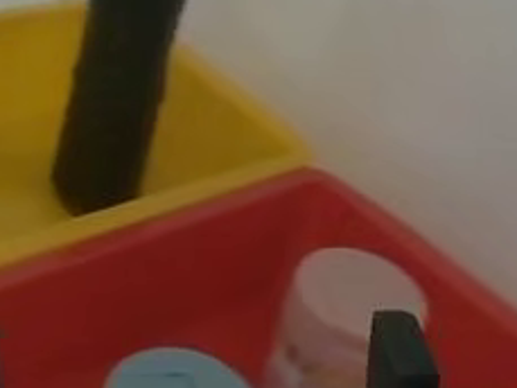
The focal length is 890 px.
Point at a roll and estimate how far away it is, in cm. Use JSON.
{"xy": [123, 48], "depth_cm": 39.7}
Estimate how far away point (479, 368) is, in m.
0.35
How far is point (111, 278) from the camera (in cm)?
34.8
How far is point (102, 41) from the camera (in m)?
0.40
